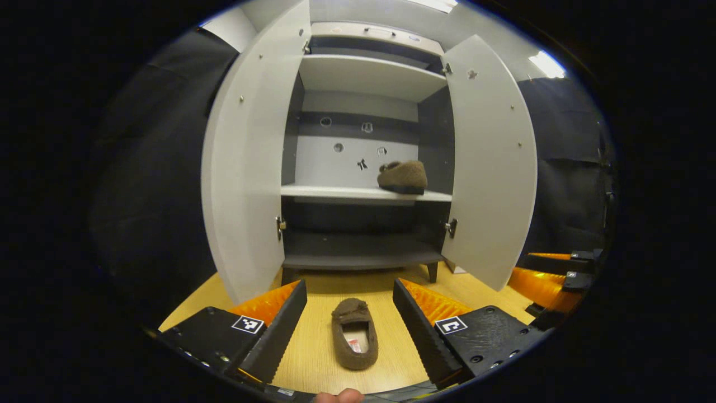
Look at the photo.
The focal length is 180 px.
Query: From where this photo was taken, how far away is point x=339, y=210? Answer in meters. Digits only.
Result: 0.649
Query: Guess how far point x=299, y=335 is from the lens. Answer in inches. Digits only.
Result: 9.8
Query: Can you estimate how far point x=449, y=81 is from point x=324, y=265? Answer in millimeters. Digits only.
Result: 700
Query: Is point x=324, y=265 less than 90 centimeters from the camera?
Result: yes
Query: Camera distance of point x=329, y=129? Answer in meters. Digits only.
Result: 0.579
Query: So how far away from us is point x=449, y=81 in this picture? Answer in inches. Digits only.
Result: 14.7
